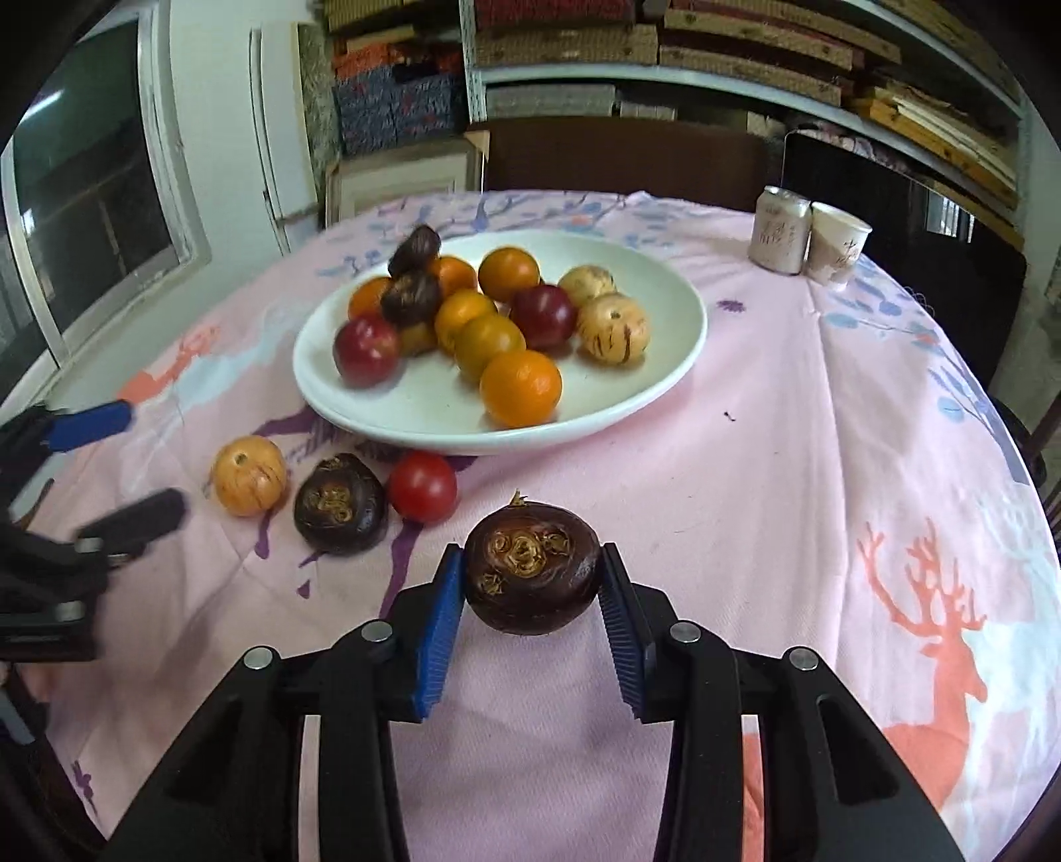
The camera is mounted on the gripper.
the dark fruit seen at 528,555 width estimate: 36 mm
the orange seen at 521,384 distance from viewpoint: 174 mm
